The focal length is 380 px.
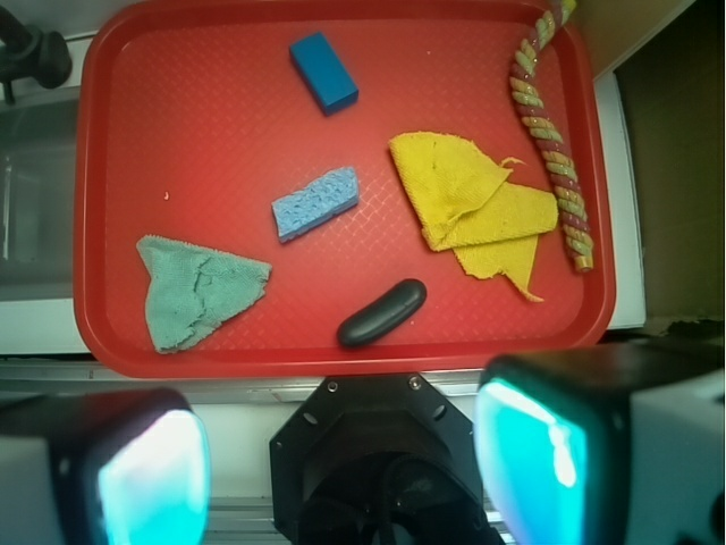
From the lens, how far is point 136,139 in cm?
28.8

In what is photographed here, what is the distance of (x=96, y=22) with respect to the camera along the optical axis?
0.292 m

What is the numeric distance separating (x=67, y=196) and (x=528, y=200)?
369 mm

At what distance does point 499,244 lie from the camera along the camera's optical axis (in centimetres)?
28.7

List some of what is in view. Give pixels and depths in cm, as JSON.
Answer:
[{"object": "yellow cloth", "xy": [470, 204], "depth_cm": 27.1}, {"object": "teal-grey cloth", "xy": [194, 288], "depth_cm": 27.2}, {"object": "sponge", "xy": [318, 204], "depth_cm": 26.7}]

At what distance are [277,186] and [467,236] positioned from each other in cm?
14.9

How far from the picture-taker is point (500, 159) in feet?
0.967

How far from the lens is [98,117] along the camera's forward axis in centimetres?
28.1

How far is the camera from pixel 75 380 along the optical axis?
0.925 ft

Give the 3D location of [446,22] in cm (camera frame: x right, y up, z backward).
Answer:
(8.6, 21.6, -30.3)

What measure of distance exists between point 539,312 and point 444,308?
7.7 centimetres

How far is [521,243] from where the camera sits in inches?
11.35

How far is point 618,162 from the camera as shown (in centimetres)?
31.3

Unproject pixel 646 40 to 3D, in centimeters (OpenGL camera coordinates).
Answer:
(21.8, 17.2, -24.0)
